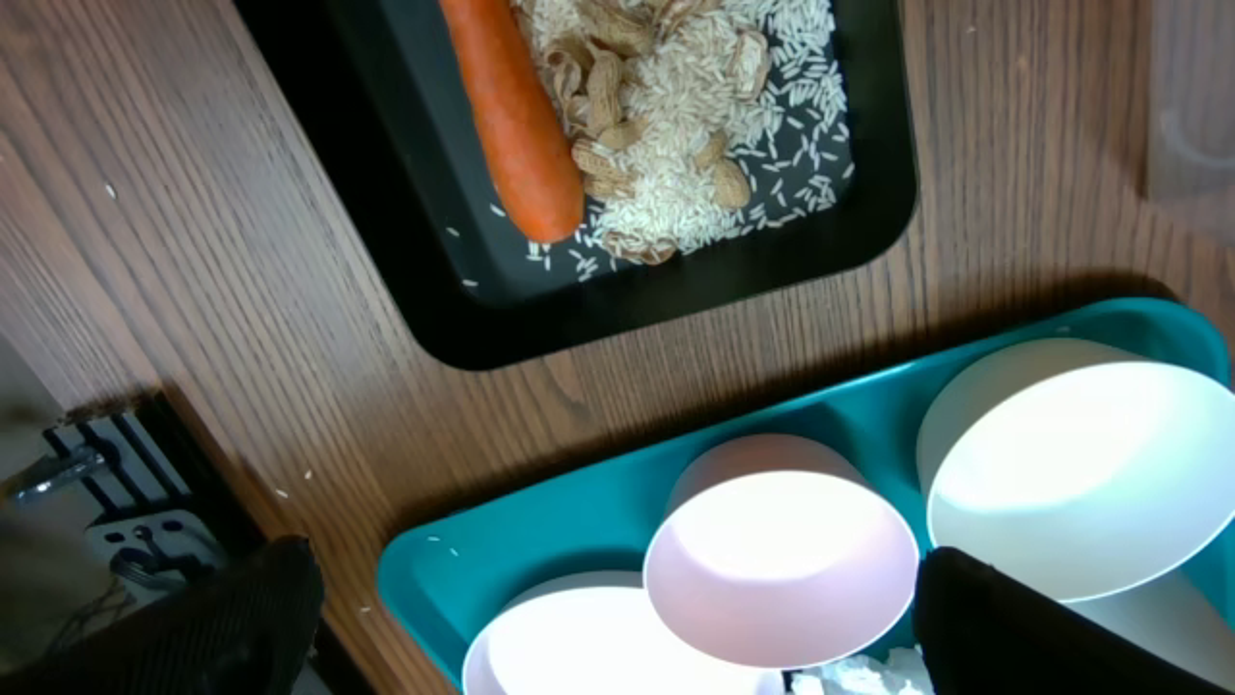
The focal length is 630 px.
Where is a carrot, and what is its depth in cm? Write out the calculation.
Pixel: (537, 182)
Edge pixels: (477, 129), (549, 102)
Span in pixels = √((549 − 477)² + (129 − 102)²) = 77 px
Real span ≈ 2.7 cm
Distance from the camera = focal length × real span / span in pixels = 630 × 2.7 / 77 = 22.1 cm
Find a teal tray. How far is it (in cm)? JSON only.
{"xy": [572, 524], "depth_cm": 32.9}
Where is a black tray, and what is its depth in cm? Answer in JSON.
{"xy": [357, 51], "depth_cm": 22.7}
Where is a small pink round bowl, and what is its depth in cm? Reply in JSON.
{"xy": [782, 553], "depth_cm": 32.3}
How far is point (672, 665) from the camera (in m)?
0.374
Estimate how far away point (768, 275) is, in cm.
23.4
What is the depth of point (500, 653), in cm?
37.6
